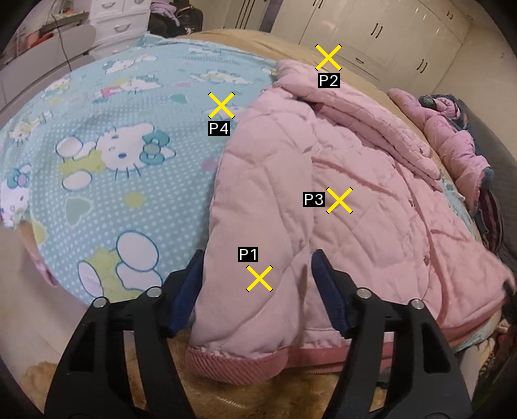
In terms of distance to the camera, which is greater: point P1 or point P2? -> point P2
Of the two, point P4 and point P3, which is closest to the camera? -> point P3
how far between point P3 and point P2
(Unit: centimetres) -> approx. 269.2 centimetres
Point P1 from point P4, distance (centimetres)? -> approx. 24.9 centimetres
